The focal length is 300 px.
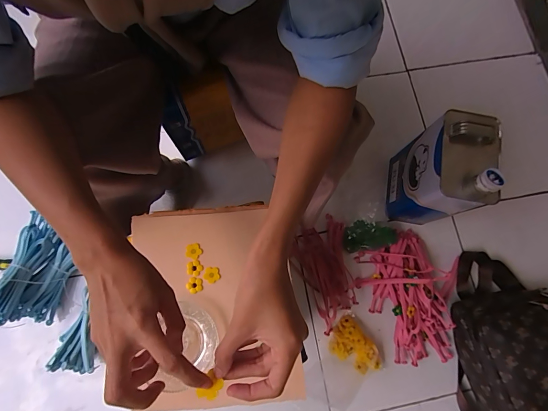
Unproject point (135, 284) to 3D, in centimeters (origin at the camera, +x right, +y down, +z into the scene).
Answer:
(-12.0, 6.9, 26.5)

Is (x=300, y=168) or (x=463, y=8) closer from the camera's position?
(x=300, y=168)

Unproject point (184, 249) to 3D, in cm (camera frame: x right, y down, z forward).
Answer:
(-13.7, 6.8, 46.5)

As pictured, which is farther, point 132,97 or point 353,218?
point 353,218

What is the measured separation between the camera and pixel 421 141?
61.7 centimetres

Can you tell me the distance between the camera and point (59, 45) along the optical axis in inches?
13.84

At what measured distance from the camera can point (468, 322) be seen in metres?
0.610

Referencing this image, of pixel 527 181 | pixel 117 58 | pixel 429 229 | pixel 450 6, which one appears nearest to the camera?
pixel 117 58

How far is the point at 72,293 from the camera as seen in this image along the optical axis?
665 mm

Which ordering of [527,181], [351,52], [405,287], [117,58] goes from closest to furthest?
[351,52] < [117,58] < [405,287] < [527,181]

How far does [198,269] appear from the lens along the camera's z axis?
1.514ft

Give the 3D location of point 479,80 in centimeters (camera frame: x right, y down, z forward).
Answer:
(65.5, -39.8, 96.1)

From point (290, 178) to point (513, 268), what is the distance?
0.699 metres

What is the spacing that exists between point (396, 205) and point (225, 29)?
0.507m

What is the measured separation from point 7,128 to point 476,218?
87.4 centimetres

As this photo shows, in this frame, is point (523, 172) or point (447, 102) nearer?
point (523, 172)

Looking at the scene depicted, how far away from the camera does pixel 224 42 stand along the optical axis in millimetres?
431

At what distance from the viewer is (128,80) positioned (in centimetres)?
38.8

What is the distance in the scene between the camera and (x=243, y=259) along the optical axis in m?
0.473

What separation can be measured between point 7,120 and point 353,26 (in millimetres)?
319

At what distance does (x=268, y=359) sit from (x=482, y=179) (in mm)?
448

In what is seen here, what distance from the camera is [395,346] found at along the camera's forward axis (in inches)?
26.23

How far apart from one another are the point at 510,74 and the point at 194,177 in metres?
0.957
